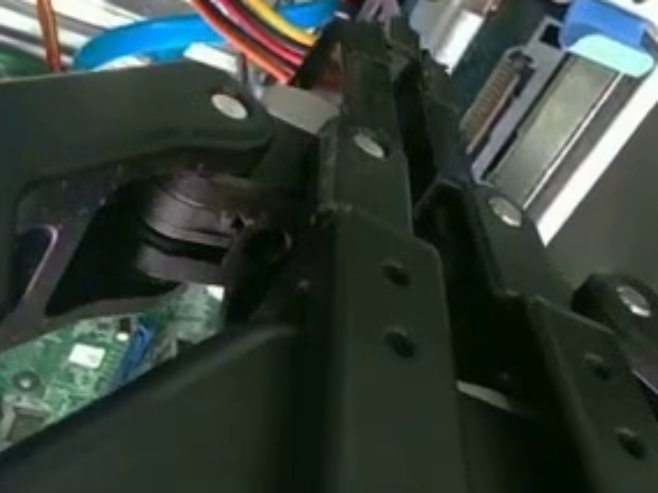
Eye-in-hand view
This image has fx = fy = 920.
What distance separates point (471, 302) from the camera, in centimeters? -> The z-distance from the camera to point (471, 302) is 11.2 cm.
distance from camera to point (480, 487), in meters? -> Measured from the camera, point (480, 487) is 0.082 m away.
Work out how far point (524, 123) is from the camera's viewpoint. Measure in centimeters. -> From where the picture was taken, point (524, 123) is about 18.1 cm away.
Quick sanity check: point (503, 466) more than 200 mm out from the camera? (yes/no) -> no
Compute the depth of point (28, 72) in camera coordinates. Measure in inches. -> From the viewpoint of this photo, point (28, 72) is 12.3 in away.
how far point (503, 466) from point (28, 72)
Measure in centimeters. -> Point (503, 466) and point (28, 72) are 26.9 cm apart.
